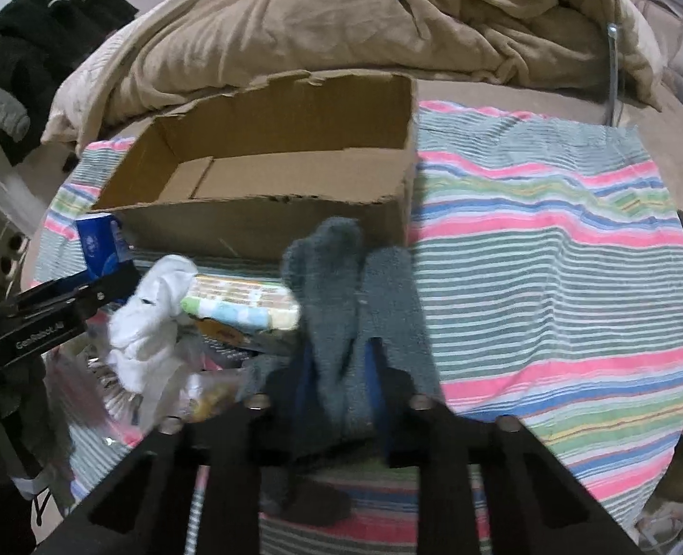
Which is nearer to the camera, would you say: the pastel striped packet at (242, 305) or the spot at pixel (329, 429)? The spot at pixel (329, 429)
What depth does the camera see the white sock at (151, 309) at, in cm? 14.9 centimeters
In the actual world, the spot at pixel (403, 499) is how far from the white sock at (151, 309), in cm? 16.8 centimeters
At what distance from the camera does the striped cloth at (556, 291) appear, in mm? 141 millimeters
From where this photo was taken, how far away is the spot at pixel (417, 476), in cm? 10.6 centimeters
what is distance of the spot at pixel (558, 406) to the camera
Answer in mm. 114 millimeters
